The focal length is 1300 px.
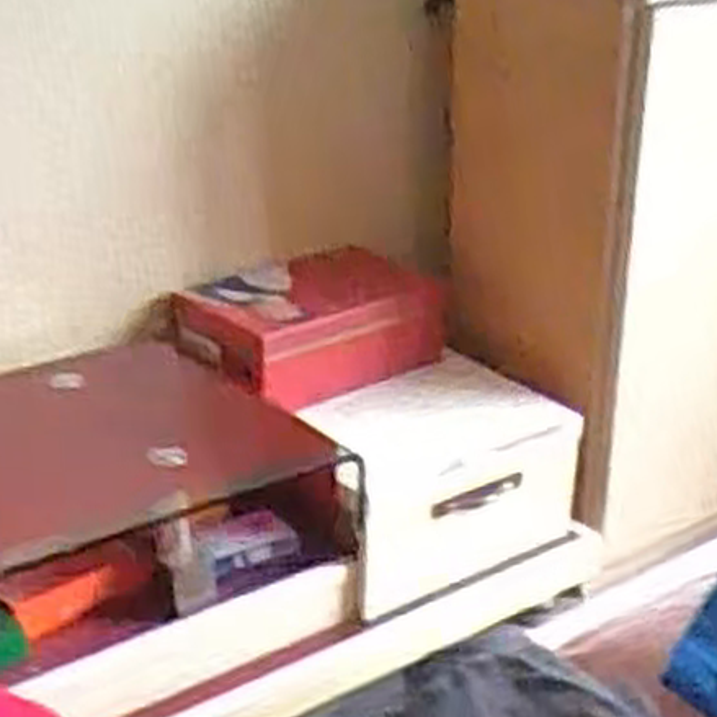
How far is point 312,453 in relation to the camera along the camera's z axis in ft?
4.743

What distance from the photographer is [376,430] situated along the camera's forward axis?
1569 millimetres

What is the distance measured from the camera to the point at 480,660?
26.24 inches

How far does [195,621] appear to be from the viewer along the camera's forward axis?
1504 mm

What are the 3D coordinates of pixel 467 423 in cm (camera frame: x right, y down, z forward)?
(13.9, 8.3, 163.6)

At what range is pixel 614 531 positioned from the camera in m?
1.807

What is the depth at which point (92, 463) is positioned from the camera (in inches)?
55.81

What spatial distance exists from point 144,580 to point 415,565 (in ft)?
1.085

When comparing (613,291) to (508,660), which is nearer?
(508,660)

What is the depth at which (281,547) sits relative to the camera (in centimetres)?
151.4

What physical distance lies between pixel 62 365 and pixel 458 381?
1.646ft

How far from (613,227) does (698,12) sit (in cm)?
30.1

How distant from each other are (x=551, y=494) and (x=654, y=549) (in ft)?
1.004

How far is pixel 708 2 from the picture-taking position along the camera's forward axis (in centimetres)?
155.2

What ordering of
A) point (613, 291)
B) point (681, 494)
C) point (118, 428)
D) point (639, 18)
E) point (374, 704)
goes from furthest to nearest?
point (681, 494), point (613, 291), point (639, 18), point (118, 428), point (374, 704)

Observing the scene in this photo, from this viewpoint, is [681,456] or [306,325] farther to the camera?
[681,456]

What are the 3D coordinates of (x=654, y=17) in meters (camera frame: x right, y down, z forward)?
(0.347, -0.398, 1.545)

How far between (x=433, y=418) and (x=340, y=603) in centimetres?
25.8

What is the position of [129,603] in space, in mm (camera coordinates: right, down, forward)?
(-266, 285, 1503)

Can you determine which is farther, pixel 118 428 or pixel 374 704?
pixel 118 428

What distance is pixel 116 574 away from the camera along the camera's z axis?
1465 mm

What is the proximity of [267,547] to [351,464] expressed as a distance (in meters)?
0.159

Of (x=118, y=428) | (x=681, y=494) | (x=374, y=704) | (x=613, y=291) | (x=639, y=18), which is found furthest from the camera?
(x=681, y=494)
